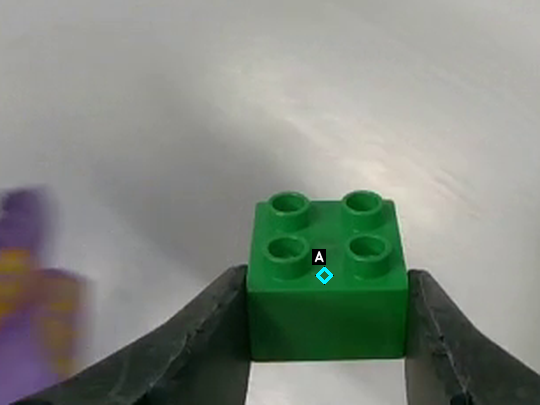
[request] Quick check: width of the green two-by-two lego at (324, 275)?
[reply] 3.3 cm
